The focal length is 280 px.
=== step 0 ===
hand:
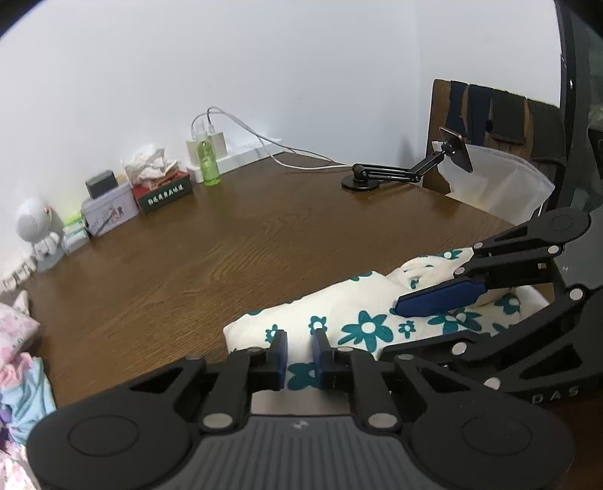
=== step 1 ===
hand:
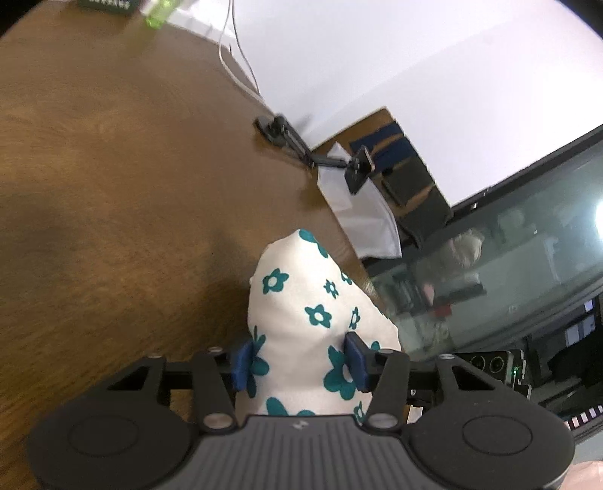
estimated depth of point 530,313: 38 inches
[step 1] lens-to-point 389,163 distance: 29 inches
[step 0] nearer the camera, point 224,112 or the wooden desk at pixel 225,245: the wooden desk at pixel 225,245
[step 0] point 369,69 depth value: 27 inches
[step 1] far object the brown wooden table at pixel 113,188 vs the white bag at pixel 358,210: the white bag
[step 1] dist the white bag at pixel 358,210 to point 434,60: 32 inches
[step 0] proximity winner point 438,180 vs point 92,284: point 92,284
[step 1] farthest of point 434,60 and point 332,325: point 434,60
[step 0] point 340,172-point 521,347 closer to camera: point 521,347
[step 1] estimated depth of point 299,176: 15 inches
